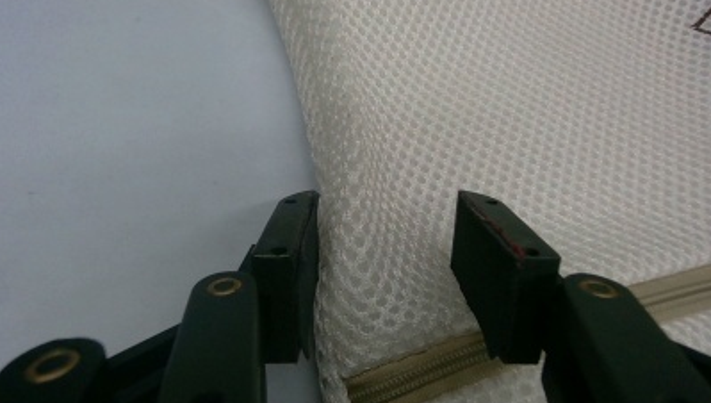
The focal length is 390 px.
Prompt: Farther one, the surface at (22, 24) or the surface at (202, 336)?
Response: the surface at (22, 24)

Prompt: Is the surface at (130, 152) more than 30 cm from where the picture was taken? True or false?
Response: false

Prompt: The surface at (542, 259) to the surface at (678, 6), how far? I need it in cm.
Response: 18.2 cm

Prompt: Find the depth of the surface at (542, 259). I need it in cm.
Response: 7.0 cm

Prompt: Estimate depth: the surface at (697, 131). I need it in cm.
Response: 16.2 cm

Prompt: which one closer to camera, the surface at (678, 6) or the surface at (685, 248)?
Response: the surface at (685, 248)

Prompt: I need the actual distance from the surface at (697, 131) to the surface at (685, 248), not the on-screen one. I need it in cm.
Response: 6.2 cm

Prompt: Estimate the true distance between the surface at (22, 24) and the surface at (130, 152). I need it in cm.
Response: 6.4 cm

